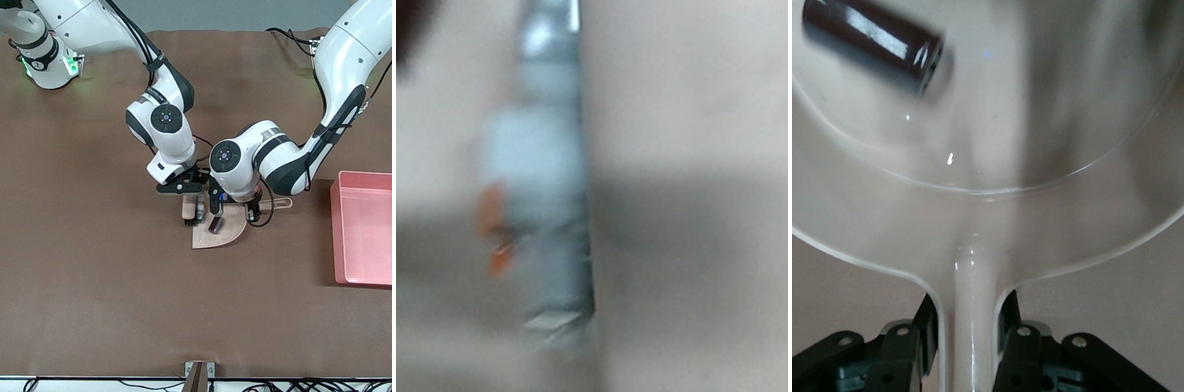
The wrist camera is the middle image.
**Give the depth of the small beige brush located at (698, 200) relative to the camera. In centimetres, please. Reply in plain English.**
In camera coordinates, the small beige brush located at (698, 200) has a depth of 13.2 centimetres.

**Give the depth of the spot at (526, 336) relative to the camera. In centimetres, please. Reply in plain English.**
In camera coordinates, the spot at (526, 336) has a depth of 20.8 centimetres.

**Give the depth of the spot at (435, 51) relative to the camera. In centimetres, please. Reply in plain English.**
In camera coordinates, the spot at (435, 51) has a depth of 20.9 centimetres.

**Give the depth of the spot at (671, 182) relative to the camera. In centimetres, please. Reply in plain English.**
In camera coordinates, the spot at (671, 182) has a depth of 13.3 centimetres.

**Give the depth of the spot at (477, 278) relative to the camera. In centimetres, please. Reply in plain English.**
In camera coordinates, the spot at (477, 278) has a depth of 21.1 centimetres.

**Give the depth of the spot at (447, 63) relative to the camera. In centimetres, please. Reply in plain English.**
In camera coordinates, the spot at (447, 63) has a depth of 20.8 centimetres.

